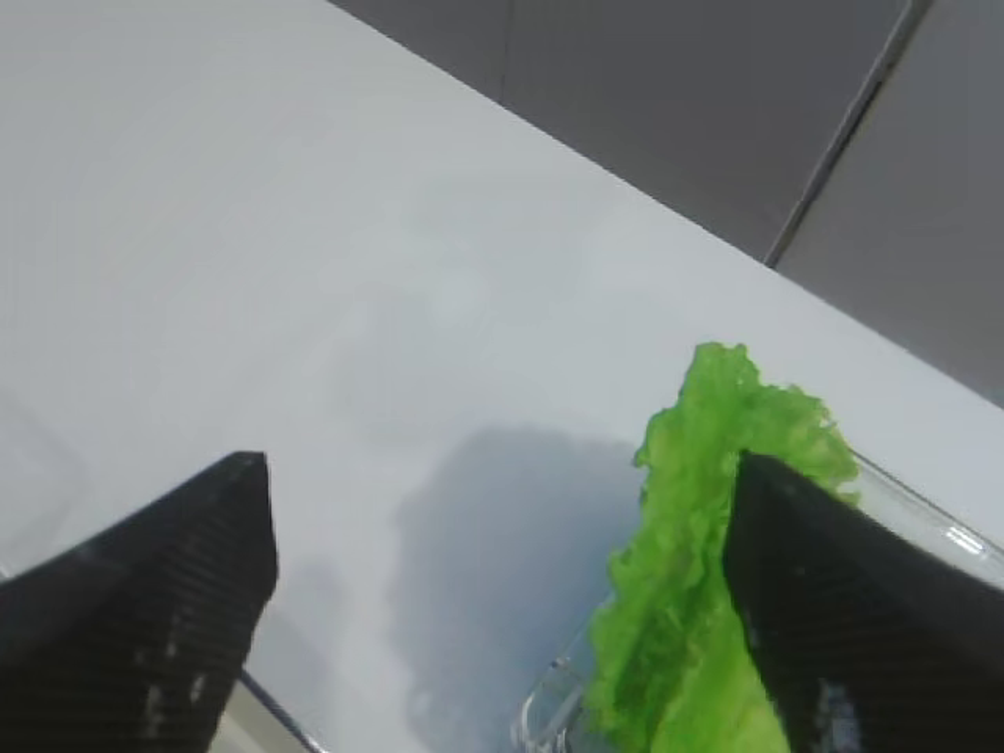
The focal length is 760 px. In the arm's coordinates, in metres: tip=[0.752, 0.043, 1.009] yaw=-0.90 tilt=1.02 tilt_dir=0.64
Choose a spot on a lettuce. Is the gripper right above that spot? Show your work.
Lettuce: at (691, 596)
Going straight down, the gripper lands at: (468, 727)
Gap right in the image ≈ 0.052 m
Gap up in the image ≈ 0.014 m
Image right, in the arm's axes = (cos(yaw), sin(yaw)) = (cos(-0.90), sin(-0.90)) = (0.622, -0.783)
Image up, in the arm's axes = (-sin(yaw), cos(yaw)) = (0.783, 0.622)
Move = gap right × image right + gap up × image up = 0.052 × (0.622, -0.783) + 0.014 × (0.783, 0.622) = (0.043, -0.032) m
Goal = tip + move = (0.752, 0.043) + (0.043, -0.032) = (0.795, 0.011) m
Distance to move = √(0.043² + (-0.032)²) = 0.054 m
Lined up (within 0.02 m)? 0.054 ≥ 0.02, so no
